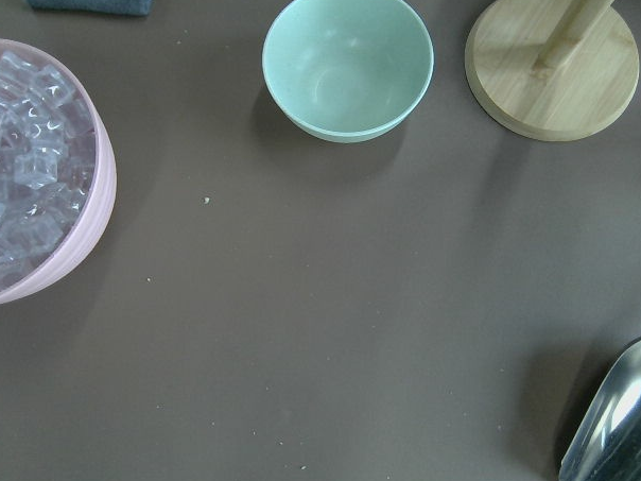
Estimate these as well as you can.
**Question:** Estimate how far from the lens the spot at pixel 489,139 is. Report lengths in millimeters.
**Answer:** 425

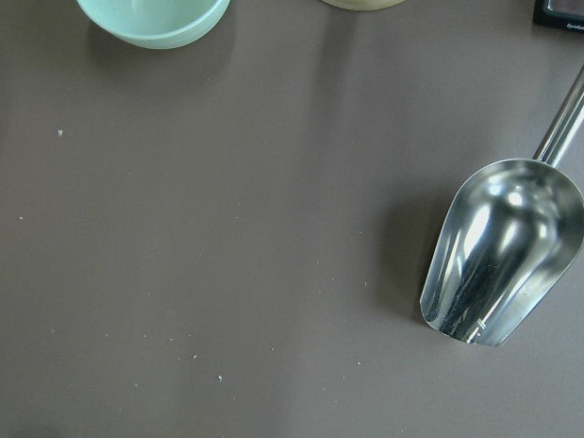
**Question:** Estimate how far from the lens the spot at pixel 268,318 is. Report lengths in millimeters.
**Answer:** 361

